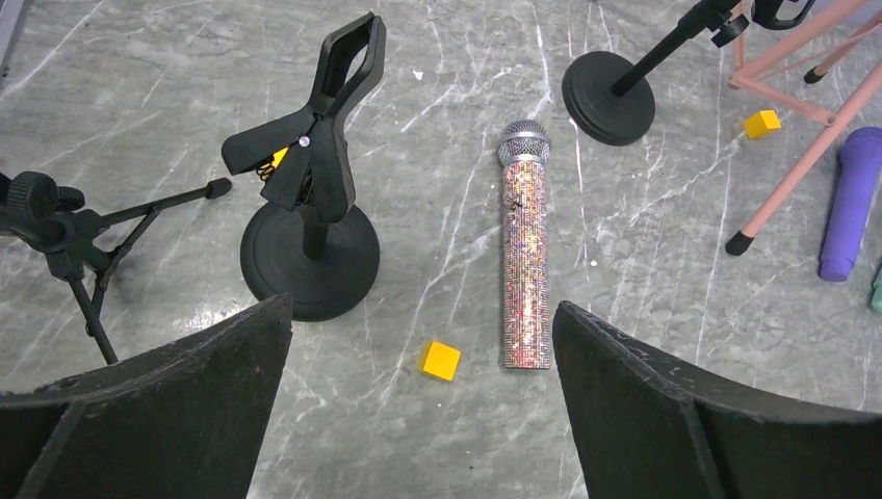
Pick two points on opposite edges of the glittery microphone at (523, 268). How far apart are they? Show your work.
Physical span ≈ 22.0 cm
Edge pixels: (523, 121), (524, 368)
Span in the image = sqrt((524 - 523)^2 + (368 - 121)^2) = 247 px
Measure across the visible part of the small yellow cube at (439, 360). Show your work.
Physical span ≈ 3.0 cm
Edge pixels: (421, 354), (456, 366)
Span in the image = sqrt((456 - 421)^2 + (366 - 354)^2) = 37 px
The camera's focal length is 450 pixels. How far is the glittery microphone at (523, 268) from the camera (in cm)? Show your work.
Distance from the camera = focal length * physical span / span in the image = 450 * 22.0 / 247 = 40.1 cm
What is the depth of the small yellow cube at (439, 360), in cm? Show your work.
Distance from the camera = focal length * physical span / span in the image = 450 * 3.0 / 37 = 36.5 cm
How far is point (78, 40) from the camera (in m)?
0.37
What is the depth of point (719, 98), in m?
0.57
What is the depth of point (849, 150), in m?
0.59
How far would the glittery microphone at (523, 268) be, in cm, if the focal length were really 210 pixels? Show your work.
Distance from the camera = focal length * physical span / span in the image = 210 * 22.0 / 247 = 18.7 cm
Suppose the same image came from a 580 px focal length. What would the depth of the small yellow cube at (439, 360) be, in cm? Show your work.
Distance from the camera = focal length * physical span / span in the image = 580 * 3.0 / 37 = 47.0 cm
